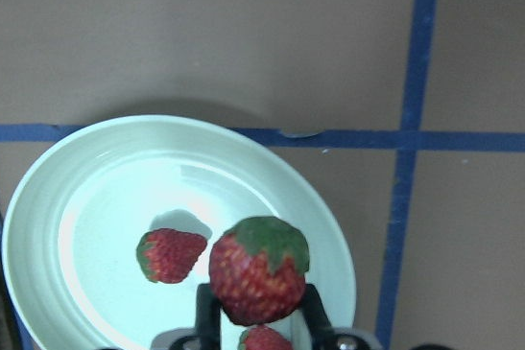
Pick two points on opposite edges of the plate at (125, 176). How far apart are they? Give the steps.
True size ≈ 17.3 cm
Opposite edges: (3, 260), (326, 206)
Size in the image = √((326 − 3)² + (260 − 206)²) = 327 px
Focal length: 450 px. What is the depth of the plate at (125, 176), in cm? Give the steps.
Distance from the camera = focal length × true size ÷ size in the image = 450 × 17.3 ÷ 327 = 23.8 cm
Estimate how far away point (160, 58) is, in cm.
21.8
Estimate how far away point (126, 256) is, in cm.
25.7
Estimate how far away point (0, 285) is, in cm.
28.6
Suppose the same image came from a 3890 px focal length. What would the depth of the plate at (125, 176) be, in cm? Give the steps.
Distance from the camera = focal length × true size ÷ size in the image = 3890 × 17.3 ÷ 327 = 205.8 cm
